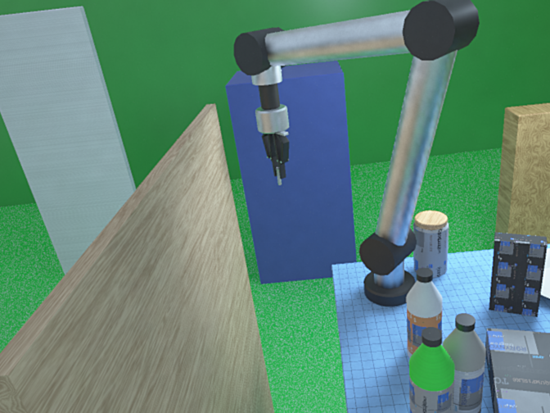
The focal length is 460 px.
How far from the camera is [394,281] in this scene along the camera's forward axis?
3.391 feet

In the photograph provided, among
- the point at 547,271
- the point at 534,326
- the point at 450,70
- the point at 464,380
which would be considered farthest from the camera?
the point at 547,271

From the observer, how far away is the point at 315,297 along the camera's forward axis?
248.2 centimetres

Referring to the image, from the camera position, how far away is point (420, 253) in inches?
43.05

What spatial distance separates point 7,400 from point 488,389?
75.2 centimetres

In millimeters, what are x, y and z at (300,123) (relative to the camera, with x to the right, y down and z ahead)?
(128, -409, 2251)

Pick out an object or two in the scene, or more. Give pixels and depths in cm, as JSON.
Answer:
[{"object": "jar", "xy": [431, 242], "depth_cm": 106.3}, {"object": "bottle", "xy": [431, 375], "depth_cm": 66.0}]

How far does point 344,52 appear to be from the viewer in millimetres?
880

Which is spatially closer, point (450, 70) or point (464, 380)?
point (464, 380)

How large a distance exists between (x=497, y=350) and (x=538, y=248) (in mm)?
225

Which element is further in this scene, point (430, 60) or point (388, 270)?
point (388, 270)

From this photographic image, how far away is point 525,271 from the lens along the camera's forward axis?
0.902 m

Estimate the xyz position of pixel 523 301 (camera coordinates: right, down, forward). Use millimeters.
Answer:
(525, 200, 932)

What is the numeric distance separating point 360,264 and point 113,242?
2.702 ft

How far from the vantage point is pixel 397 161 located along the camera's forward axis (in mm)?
886

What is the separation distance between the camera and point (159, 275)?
2.047 ft

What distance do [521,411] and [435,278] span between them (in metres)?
0.449

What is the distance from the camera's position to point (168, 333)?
24.99 inches
